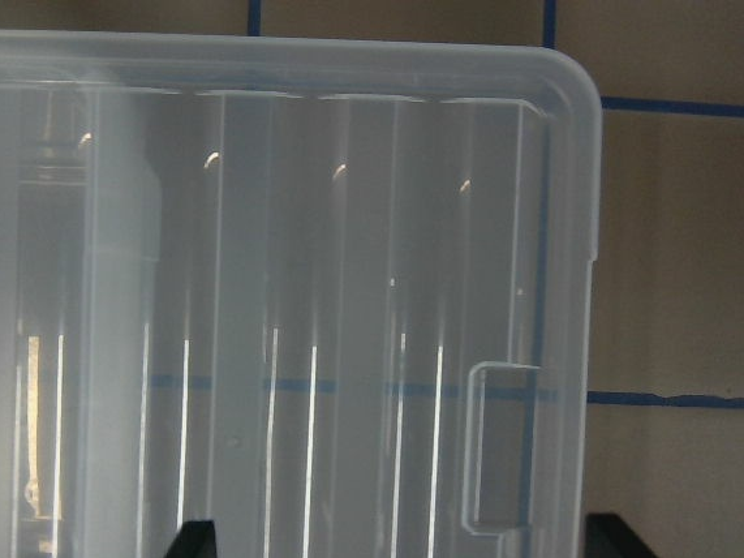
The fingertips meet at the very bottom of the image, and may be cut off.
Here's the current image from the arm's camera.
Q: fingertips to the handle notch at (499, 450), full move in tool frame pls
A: Right: 4.2 inches, then down: 3.6 inches, then forward: 12.8 inches
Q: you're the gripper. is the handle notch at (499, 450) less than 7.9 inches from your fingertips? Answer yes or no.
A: No
